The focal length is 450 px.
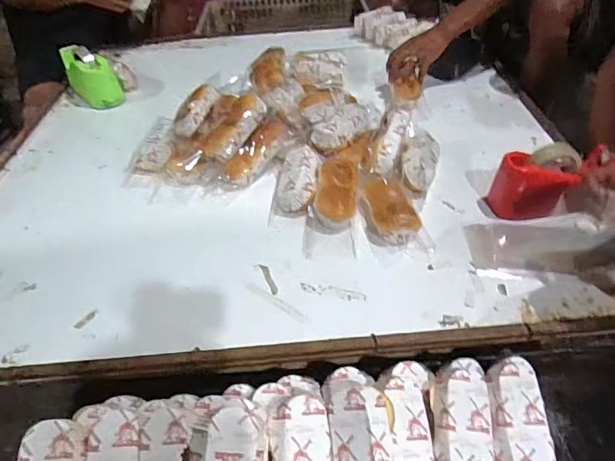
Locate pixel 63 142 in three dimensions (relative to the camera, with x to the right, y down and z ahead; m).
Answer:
(-0.568, -0.206, 1.087)

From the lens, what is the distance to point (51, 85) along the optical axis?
4.605ft

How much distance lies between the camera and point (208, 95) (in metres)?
0.965

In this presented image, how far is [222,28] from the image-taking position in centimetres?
199.6

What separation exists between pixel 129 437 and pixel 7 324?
0.313m

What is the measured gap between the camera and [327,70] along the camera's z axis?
3.953ft

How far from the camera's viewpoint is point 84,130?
3.647 ft

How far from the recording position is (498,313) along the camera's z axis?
0.648 metres

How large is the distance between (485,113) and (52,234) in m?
0.987

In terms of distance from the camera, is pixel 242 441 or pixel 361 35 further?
pixel 361 35

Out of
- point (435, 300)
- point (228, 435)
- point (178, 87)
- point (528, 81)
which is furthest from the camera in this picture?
point (178, 87)

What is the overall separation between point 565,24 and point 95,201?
1139mm

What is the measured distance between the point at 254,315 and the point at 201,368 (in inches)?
3.96

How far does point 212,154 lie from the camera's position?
883mm

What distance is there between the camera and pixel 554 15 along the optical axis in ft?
3.430

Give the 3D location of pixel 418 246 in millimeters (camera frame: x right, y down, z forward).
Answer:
(186, 26, 742)

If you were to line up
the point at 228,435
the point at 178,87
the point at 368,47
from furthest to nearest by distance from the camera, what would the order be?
the point at 368,47, the point at 178,87, the point at 228,435

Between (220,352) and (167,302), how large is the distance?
0.420 ft

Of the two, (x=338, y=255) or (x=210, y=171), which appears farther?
(x=210, y=171)

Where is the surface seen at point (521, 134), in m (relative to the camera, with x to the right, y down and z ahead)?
(0.503, -0.225, 1.029)

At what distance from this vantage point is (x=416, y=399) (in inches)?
21.89

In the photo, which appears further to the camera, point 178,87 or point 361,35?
point 361,35

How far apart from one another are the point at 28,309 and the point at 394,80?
893 millimetres
